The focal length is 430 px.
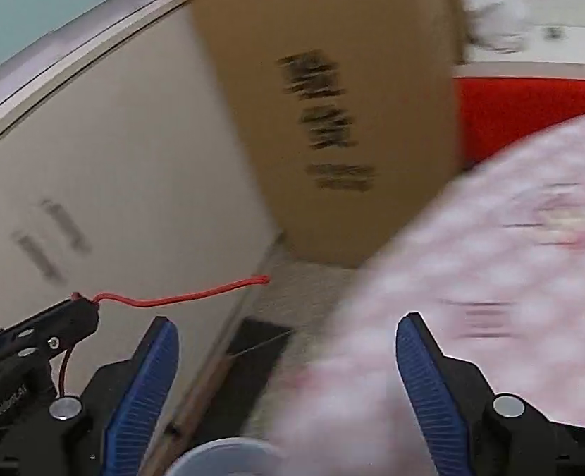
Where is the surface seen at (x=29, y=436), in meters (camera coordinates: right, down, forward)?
(-0.048, 0.038, 0.064)

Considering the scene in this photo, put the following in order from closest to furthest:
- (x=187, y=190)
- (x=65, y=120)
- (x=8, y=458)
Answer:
1. (x=8, y=458)
2. (x=65, y=120)
3. (x=187, y=190)

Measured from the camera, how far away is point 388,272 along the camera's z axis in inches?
8.31

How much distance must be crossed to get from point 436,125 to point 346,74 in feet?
0.632

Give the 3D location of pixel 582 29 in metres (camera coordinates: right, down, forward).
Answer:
(0.877, -0.606, 0.979)

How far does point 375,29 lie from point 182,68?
1.255 ft

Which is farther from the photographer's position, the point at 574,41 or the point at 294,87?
the point at 574,41

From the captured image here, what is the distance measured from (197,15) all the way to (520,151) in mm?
721

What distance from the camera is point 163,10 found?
72.3 cm

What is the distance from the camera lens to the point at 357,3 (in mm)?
631

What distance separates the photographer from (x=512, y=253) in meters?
0.194

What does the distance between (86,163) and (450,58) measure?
29.89 inches

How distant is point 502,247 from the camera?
0.653 feet

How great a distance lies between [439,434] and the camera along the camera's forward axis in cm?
8.1

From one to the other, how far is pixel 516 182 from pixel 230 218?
825 millimetres

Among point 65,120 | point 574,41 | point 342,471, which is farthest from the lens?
point 574,41

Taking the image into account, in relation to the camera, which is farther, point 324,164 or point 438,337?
point 324,164

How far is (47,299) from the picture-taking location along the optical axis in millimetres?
598

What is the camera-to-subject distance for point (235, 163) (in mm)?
990

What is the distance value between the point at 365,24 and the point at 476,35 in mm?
543

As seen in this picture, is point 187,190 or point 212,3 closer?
point 212,3

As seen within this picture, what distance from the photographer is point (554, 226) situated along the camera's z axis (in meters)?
0.197

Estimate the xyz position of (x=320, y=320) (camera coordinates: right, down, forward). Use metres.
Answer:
(0.068, 0.203, 1.057)
